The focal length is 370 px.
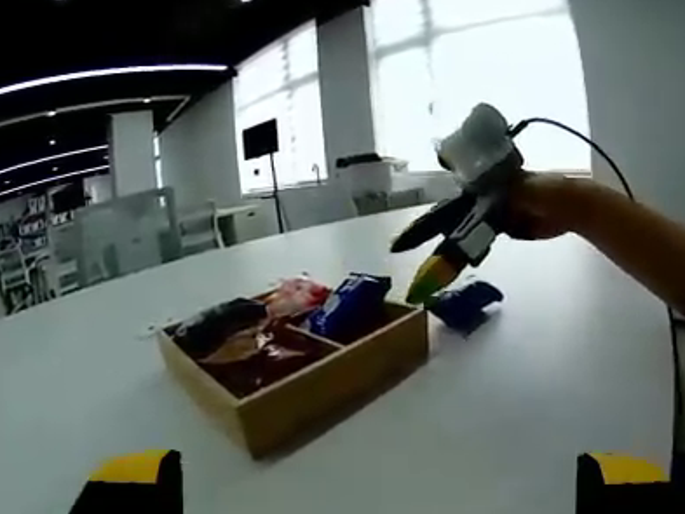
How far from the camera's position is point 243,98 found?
171.20 inches

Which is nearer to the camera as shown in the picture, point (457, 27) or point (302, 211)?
point (302, 211)

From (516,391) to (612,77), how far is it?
2305 millimetres

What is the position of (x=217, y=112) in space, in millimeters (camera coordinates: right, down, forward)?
(-1811, -2080, 4735)

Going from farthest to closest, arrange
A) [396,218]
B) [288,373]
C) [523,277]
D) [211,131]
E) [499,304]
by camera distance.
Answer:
[211,131], [396,218], [523,277], [499,304], [288,373]

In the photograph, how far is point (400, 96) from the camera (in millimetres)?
2767

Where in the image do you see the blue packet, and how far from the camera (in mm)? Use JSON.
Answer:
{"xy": [466, 304], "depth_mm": 377}

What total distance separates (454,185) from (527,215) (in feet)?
7.879

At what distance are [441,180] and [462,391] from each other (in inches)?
100.94

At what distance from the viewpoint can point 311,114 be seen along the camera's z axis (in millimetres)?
3541

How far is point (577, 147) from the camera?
189.6 centimetres

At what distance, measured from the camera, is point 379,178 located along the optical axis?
8.152 ft

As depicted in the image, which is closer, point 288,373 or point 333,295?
point 288,373

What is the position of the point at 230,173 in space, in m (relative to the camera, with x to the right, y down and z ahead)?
(-1.528, -1.153, 4.756)

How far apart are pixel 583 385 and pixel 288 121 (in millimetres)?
3981

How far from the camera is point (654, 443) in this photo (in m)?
0.152

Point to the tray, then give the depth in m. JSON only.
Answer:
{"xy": [319, 396], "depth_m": 0.253}

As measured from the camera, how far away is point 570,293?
441mm

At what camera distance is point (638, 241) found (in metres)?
0.262
